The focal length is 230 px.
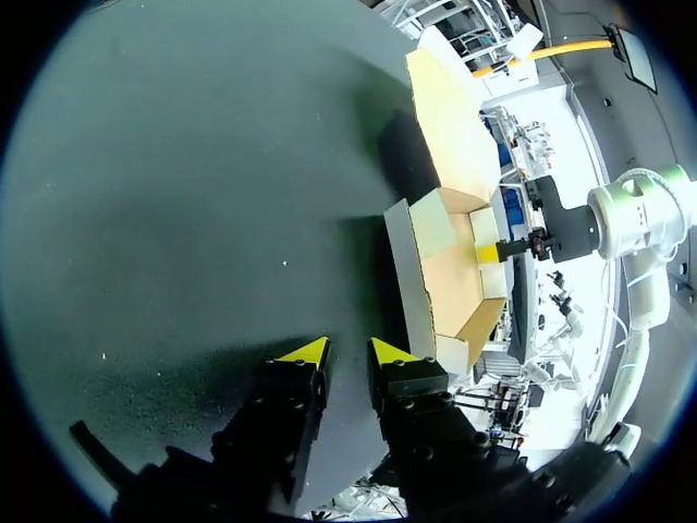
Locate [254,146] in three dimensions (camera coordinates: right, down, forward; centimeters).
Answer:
(-5.1, -5.8, 10.4)

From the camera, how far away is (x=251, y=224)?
10.0 centimetres

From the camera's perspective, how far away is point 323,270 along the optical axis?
12.5 cm

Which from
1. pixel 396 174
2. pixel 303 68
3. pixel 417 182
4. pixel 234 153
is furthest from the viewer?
pixel 417 182

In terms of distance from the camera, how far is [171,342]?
0.224 ft

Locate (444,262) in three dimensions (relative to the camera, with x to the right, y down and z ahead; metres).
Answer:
(0.096, 0.007, 0.221)

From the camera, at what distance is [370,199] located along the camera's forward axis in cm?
15.9

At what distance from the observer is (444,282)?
0.215 m

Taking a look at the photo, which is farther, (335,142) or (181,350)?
(335,142)

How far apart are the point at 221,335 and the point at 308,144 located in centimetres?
11.6

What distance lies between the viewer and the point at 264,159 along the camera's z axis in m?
0.108

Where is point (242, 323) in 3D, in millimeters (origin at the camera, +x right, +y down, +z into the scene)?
(-48, 30, 91)

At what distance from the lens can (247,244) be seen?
9.8 centimetres

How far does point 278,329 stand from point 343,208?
0.265 feet

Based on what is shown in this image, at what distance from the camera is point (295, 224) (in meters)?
0.117

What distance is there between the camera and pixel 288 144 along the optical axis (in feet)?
0.388

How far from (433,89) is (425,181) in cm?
10.4

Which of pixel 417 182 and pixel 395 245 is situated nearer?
pixel 395 245

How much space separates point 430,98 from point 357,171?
0.076 meters

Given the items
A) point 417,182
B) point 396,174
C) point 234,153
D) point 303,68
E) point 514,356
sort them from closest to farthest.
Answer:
1. point 234,153
2. point 303,68
3. point 396,174
4. point 417,182
5. point 514,356

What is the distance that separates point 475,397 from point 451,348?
215.9cm

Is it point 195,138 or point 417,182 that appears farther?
point 417,182

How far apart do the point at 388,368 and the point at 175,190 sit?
0.118 meters
